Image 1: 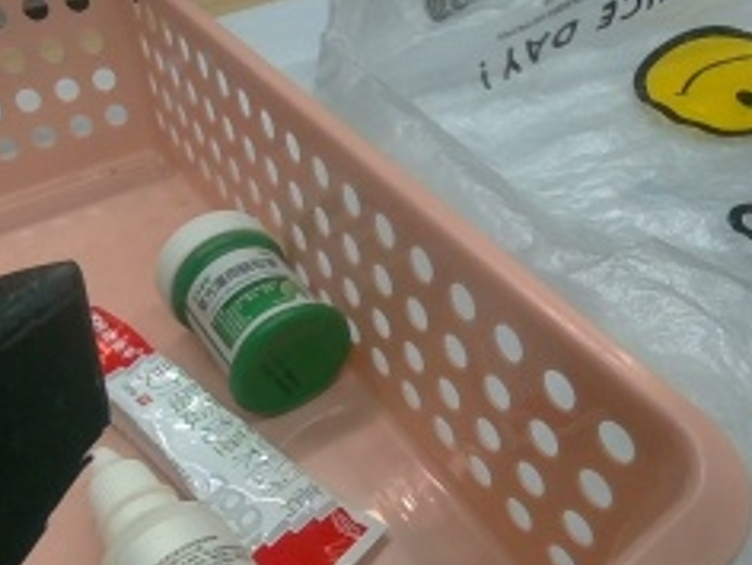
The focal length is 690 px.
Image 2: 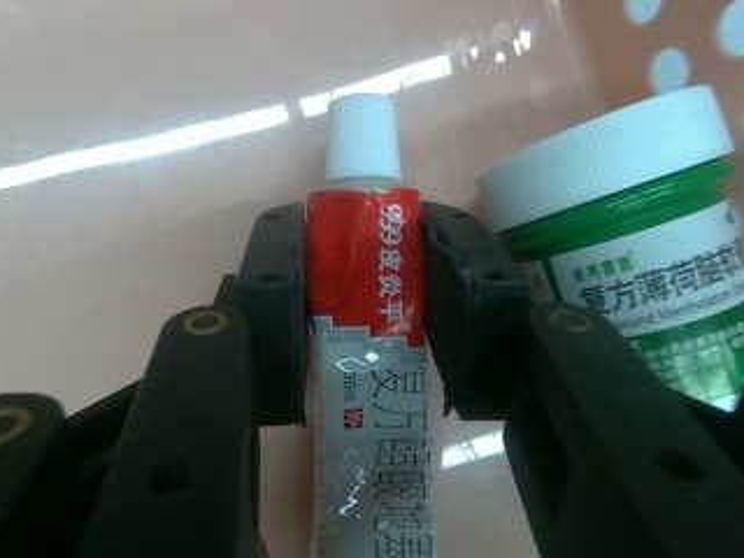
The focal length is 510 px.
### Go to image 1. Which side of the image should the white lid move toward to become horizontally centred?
right

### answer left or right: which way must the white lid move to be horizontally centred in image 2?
left

